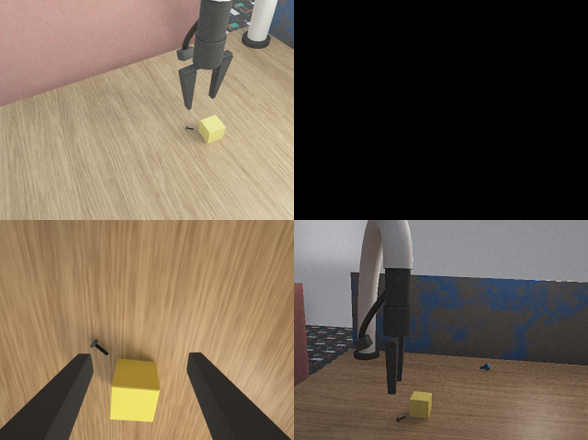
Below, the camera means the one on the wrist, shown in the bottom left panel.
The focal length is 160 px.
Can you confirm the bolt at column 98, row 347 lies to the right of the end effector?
No.
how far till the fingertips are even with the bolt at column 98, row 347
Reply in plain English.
The approach-axis offset between the TCP and the bolt at column 98, row 347 is 2.0 in.
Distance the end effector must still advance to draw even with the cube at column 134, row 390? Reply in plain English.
The forward offset of the cube at column 134, row 390 from the gripper's fingertips along the approach axis is 0.6 in.
